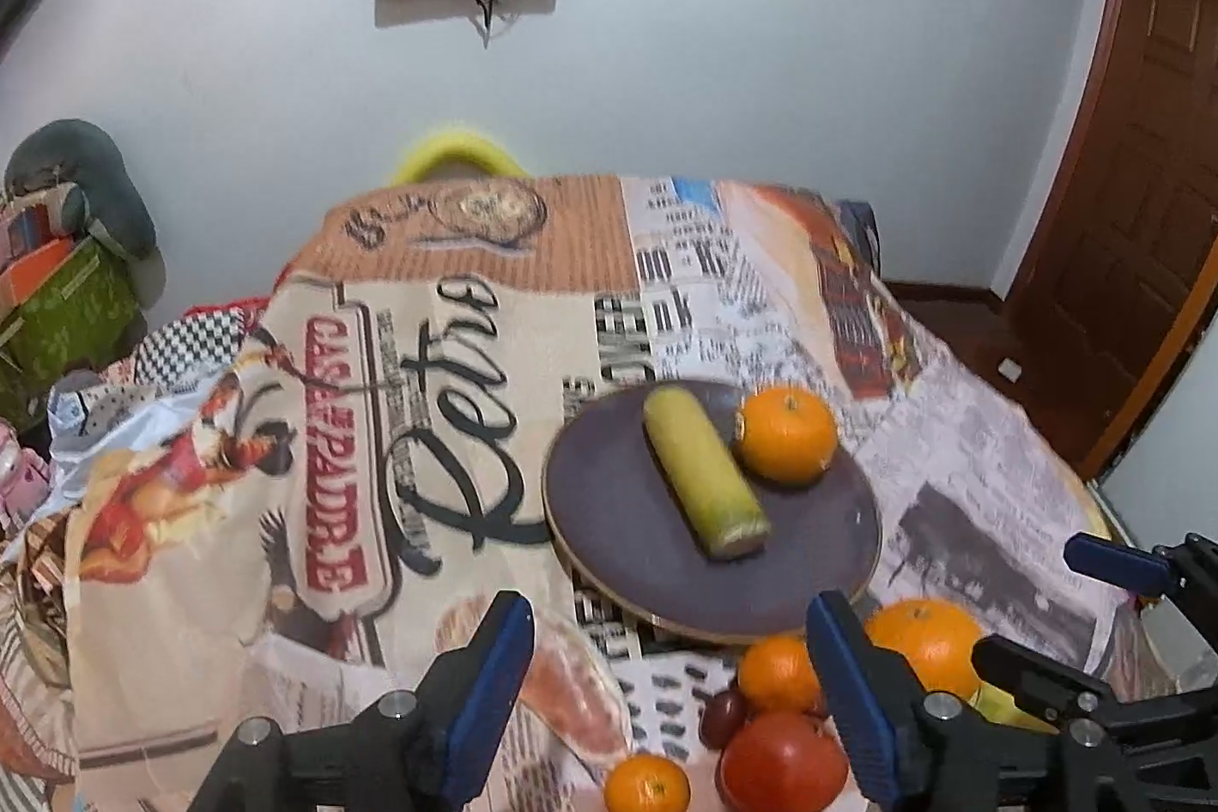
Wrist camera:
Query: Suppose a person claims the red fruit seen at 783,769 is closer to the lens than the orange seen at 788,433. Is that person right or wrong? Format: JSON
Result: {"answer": "right"}
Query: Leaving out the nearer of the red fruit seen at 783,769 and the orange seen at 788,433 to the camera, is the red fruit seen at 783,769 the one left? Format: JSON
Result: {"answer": "no"}
